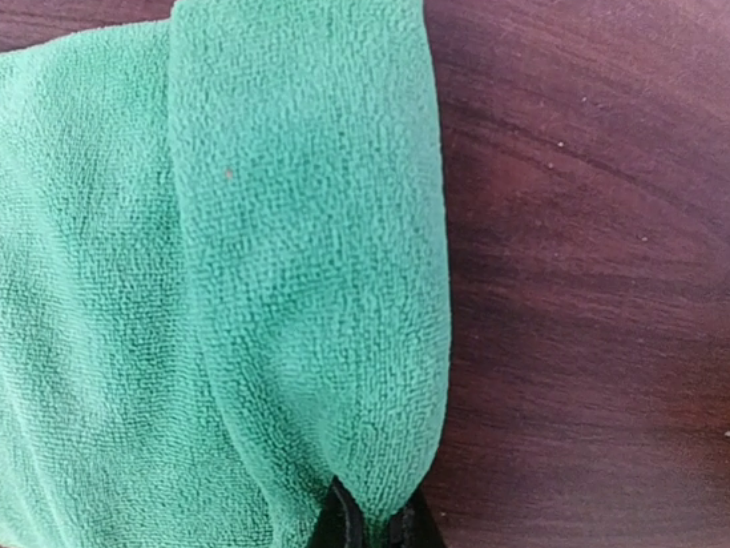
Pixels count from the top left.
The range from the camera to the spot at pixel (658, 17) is 11 cm.
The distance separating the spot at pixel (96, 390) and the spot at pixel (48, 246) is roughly 4 cm.
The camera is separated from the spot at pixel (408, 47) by 8 cm.
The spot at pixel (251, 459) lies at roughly 9 cm from the camera.
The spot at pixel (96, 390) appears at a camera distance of 9 cm.
